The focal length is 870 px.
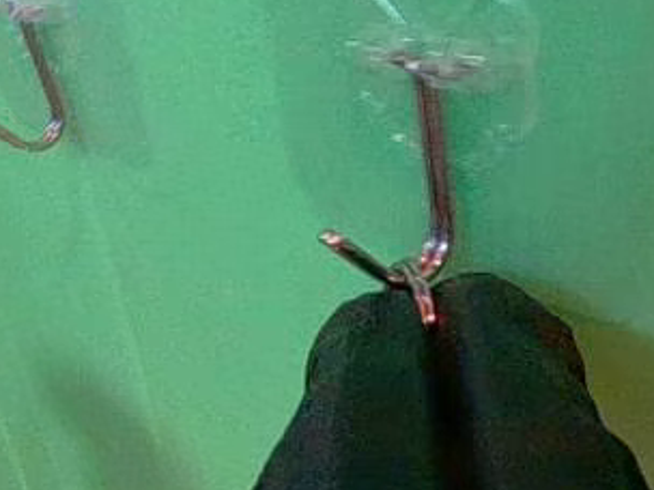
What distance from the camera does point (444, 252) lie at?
108 millimetres

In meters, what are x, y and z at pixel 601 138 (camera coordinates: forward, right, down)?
(0.087, 0.028, -0.011)

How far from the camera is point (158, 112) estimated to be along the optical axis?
0.469ft

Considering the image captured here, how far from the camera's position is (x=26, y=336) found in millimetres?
244

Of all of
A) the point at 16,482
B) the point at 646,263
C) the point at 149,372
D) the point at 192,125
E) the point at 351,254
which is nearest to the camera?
the point at 646,263

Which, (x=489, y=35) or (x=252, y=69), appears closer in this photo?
(x=489, y=35)

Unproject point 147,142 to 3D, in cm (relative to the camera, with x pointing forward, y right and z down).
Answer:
(14.9, -3.1, -1.7)

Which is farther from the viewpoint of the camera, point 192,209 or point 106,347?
point 106,347

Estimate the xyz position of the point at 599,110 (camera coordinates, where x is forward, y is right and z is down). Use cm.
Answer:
(8.6, 2.7, -1.3)

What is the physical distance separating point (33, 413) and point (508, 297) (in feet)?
0.71

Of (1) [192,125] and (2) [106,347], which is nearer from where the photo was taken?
(1) [192,125]

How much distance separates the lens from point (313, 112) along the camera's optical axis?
115 millimetres

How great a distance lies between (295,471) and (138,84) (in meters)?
0.09

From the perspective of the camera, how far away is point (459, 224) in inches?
4.18

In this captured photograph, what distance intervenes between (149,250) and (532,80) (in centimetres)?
9.7

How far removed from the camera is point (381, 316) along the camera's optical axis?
3.68 inches

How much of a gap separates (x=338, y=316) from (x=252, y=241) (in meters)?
0.05

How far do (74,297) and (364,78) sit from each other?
123mm

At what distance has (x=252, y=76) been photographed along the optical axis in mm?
121

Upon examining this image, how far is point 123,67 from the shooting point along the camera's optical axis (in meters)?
0.14

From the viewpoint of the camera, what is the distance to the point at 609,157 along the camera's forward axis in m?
0.09

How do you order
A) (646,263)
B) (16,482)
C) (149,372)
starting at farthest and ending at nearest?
(16,482) → (149,372) → (646,263)

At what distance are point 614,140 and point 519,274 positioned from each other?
0.073ft
